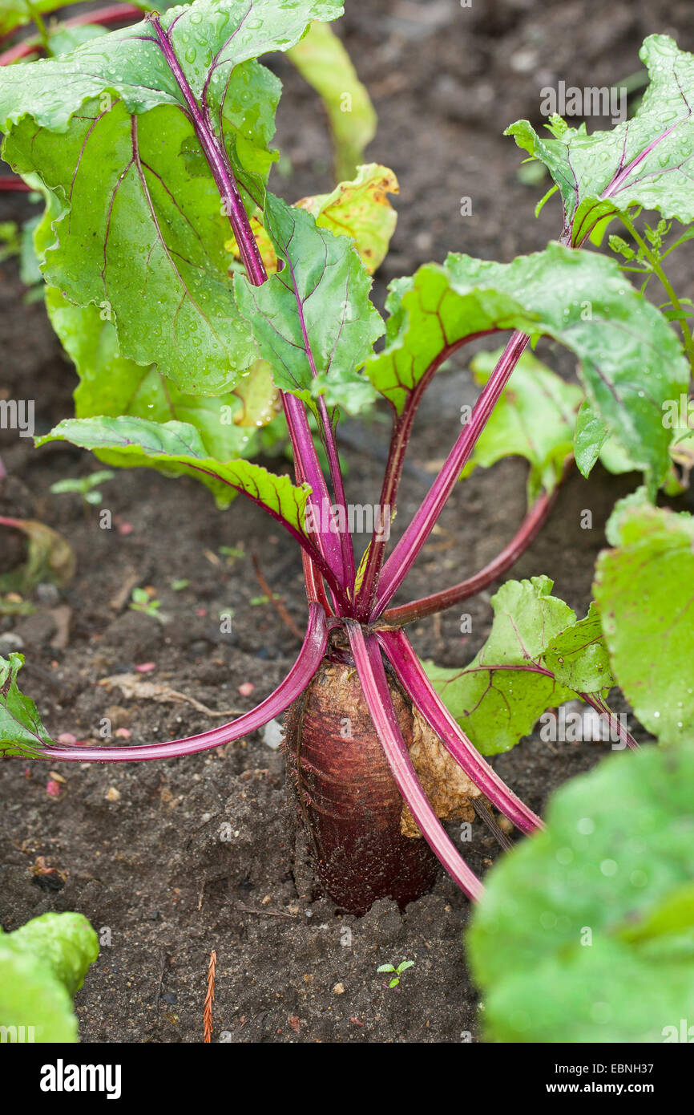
Prompt: Range to the dark red beet root at (352, 795)? A rough figure will do.
Response: 537mm.

Prompt: The dark red beet root at (352, 795) is how far from the glossy wet leaf at (554, 311)? A rough figure will do.
Response: 215mm.

Prompt: How far away from the viewer does the glossy wet leaf at (554, 311) sit? A rough figure will do.
Response: 439mm.

